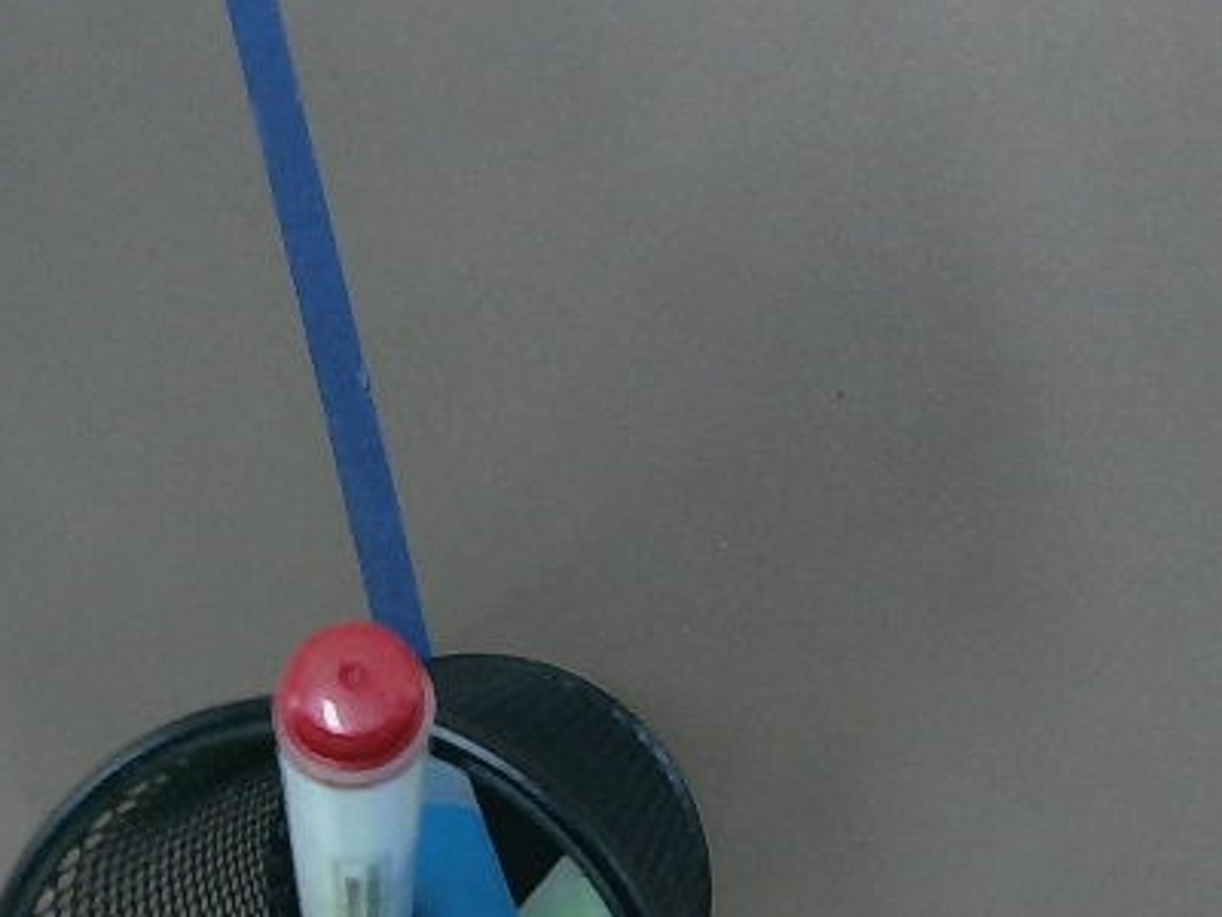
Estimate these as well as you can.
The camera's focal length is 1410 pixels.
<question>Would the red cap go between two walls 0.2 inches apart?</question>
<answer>No.</answer>
